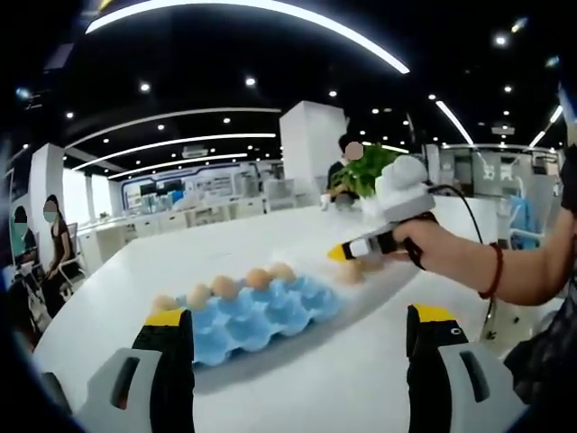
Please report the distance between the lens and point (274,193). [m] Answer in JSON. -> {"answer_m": 3.3}
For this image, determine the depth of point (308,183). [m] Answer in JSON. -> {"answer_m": 3.7}
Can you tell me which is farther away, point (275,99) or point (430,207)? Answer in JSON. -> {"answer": "point (275,99)"}
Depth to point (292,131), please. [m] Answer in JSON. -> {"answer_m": 3.9}
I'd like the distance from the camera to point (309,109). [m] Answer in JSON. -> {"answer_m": 3.4}
